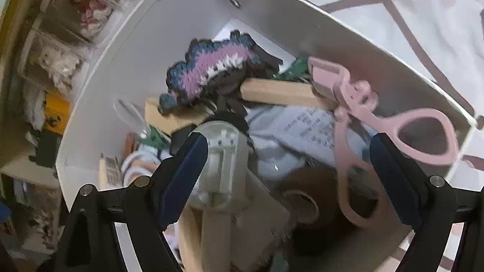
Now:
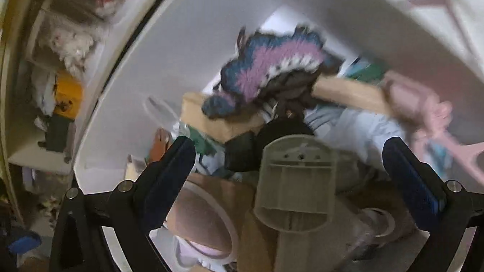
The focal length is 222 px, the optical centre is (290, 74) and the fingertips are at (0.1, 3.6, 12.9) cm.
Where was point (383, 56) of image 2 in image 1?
[316, 53]
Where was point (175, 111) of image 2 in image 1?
[139, 112]
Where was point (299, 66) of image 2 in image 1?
[231, 65]
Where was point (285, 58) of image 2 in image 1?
[220, 60]
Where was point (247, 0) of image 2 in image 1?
[198, 14]
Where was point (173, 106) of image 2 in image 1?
[138, 108]
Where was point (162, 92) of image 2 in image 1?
[130, 97]
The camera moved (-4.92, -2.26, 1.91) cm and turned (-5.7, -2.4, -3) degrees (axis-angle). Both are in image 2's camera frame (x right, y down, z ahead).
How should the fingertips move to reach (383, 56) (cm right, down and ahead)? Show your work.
In image 1: (316, 53)
Lens distortion: too large to triangulate
Estimated depth ≈ 15.6 cm
Right of the camera ≈ 7.0 cm
Down from the camera ≈ -1.4 cm
From the fingertips = (right, down, depth) - fingertips = (7.0, -1.4, 15.6) - (0.1, 3.6, 12.9) = (6.9, -5.0, 2.7) cm
Would closing now pinch that exact spot? no
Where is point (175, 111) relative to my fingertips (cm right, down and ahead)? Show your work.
In image 1: (139, 112)
Lens distortion: too large to triangulate
Estimated depth ≈ 21.2 cm
Right of the camera ≈ -12.3 cm
Down from the camera ≈ 3.9 cm
From the fingertips = (right, down, depth) - fingertips = (-12.3, 3.9, 21.2) - (0.1, 3.6, 12.9) = (-12.4, 0.3, 8.3) cm
Would closing now pinch that exact spot? no
